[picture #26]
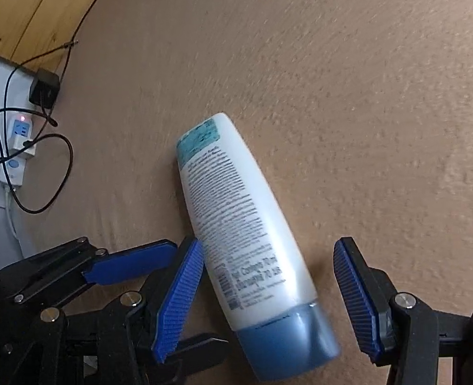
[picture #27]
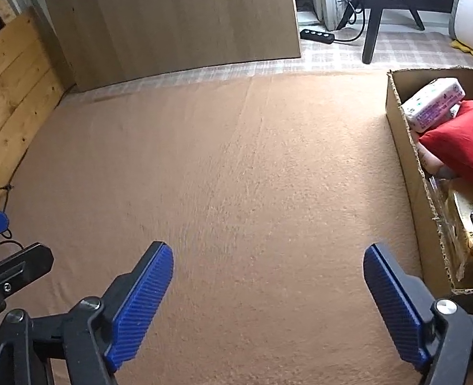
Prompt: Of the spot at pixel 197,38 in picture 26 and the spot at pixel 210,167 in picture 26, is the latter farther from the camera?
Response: nope

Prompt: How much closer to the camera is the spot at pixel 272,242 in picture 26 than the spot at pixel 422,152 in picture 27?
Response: 13.4 cm

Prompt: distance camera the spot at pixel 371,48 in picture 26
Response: 13.6 cm

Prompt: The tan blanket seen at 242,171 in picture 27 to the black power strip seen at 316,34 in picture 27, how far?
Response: 32.6 cm

